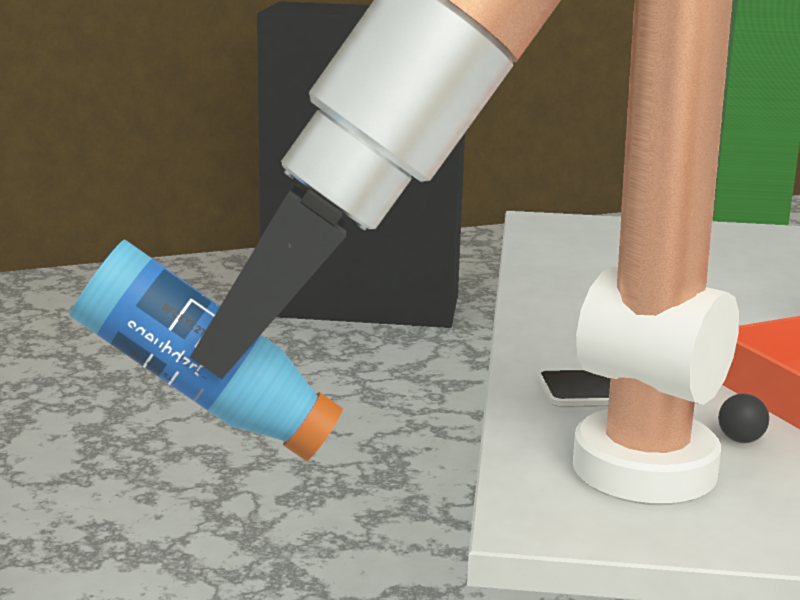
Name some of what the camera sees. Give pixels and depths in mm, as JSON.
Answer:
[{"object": "bottle", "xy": [171, 334], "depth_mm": 550}]

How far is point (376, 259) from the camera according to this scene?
366.0cm

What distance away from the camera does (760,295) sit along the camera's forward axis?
57.21 inches

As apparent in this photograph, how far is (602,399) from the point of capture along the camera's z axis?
1143 millimetres

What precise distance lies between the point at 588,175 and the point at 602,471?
3.983 metres

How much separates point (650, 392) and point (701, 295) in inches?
3.36

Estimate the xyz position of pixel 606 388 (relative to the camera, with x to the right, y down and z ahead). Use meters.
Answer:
(0.193, 0.083, 1.165)

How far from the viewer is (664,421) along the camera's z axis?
0.971 m

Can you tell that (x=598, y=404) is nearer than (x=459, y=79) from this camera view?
No

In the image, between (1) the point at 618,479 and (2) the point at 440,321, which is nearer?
(1) the point at 618,479

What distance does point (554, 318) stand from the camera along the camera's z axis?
1363mm

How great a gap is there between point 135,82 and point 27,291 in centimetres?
76.4

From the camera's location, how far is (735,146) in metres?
2.548

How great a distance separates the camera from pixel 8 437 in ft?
9.685

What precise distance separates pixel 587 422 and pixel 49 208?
335.5 centimetres

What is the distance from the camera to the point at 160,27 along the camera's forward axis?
13.277ft

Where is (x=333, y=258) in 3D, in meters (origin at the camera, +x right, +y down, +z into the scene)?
(-0.196, -0.122, 3.673)

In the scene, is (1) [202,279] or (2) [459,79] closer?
(2) [459,79]
